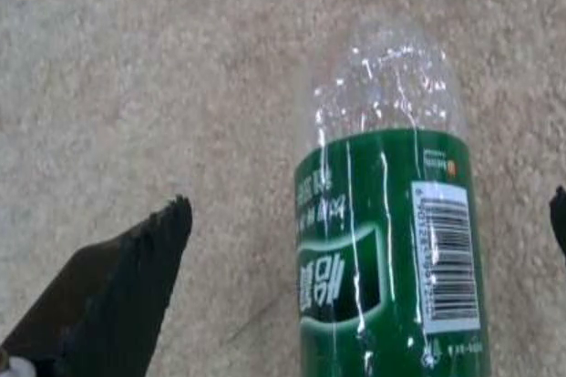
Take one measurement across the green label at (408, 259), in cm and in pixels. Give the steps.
Physical size ≈ 5.3 cm
Edges: (298, 267), (479, 255)
Apparent size = √((479 - 298)² + (267 - 255)²) = 181 px
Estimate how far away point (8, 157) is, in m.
0.229
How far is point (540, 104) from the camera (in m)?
0.182
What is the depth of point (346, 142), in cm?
12.7
